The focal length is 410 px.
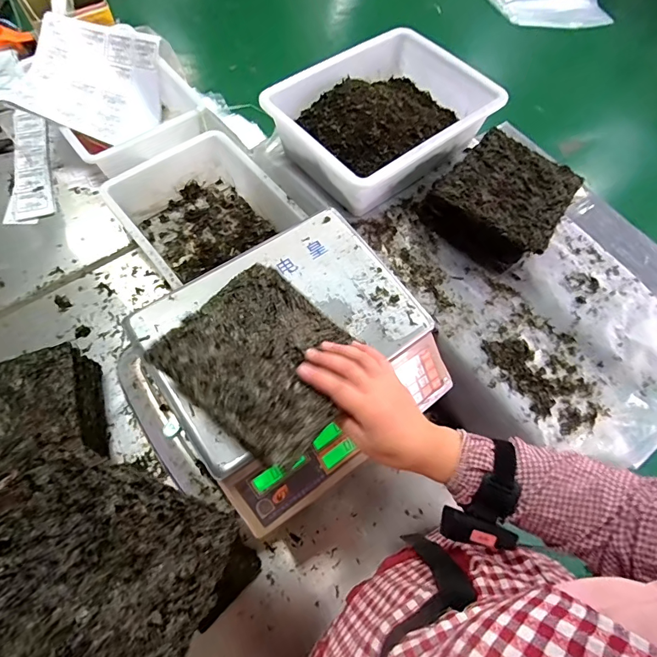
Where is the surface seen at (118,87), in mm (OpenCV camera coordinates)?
(-482, -554, 951)

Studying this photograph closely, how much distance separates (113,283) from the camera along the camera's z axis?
2.676 ft

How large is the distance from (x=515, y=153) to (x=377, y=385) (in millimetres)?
508

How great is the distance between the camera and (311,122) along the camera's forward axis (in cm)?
75.0

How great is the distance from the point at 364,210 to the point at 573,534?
1.777ft

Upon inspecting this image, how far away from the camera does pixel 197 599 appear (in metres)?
0.314

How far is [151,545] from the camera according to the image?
1.064ft

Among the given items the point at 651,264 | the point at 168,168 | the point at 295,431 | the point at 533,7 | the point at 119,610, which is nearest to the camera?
the point at 119,610

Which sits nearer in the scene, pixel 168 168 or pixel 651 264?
pixel 168 168

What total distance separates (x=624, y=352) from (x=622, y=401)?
0.265 feet

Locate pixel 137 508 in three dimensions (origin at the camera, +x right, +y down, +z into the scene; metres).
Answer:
(-0.158, 0.149, 0.341)

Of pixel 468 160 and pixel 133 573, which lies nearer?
pixel 133 573

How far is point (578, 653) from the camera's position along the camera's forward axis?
208mm

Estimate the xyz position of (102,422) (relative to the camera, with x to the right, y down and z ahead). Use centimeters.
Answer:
(-37.7, 15.7, 69.1)

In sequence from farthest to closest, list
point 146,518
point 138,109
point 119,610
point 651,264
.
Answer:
1. point 651,264
2. point 138,109
3. point 146,518
4. point 119,610

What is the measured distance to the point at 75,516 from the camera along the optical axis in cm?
31.9

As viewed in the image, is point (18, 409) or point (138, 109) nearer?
point (18, 409)

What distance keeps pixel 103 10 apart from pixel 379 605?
1.404 metres

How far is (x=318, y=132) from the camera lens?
0.731 metres

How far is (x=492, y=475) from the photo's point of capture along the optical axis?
39.5 centimetres

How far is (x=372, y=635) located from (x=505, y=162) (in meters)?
0.675

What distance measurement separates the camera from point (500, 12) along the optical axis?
87.96 inches

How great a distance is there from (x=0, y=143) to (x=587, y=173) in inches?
86.46
